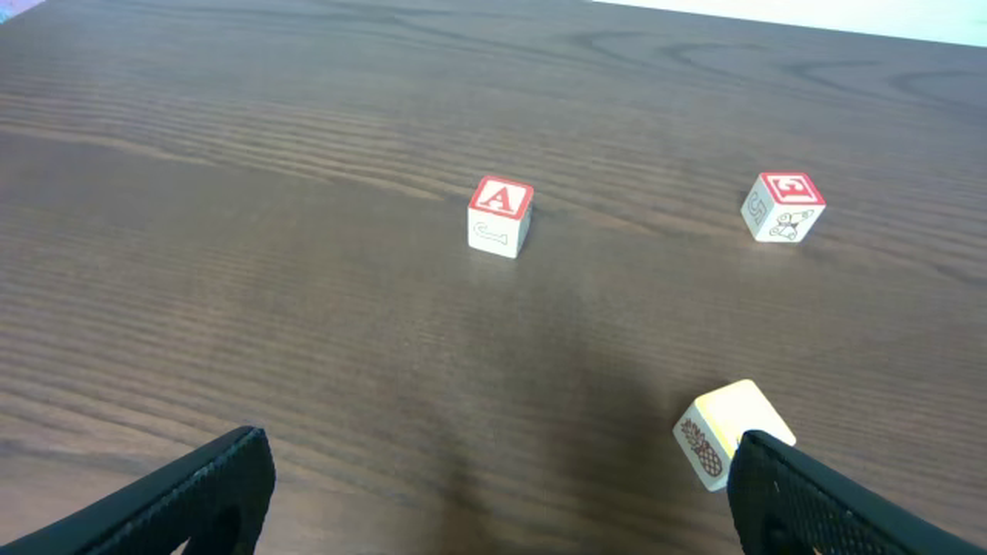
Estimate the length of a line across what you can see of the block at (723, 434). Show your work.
Real size ≈ 4.1 cm
Endpoints: (686, 457), (770, 406)
Apparent size = sqrt((770 - 686)^2 + (457 - 406)^2) = 98 px
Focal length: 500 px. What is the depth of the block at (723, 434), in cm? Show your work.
Distance = focal length * real size / apparent size = 500 * 4.1 / 98 = 20.9 cm
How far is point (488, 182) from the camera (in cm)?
28.5
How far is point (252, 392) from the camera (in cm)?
23.0
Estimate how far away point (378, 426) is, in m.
0.222
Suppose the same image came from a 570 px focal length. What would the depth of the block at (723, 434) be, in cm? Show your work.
Distance = focal length * real size / apparent size = 570 * 4.1 / 98 = 23.8 cm
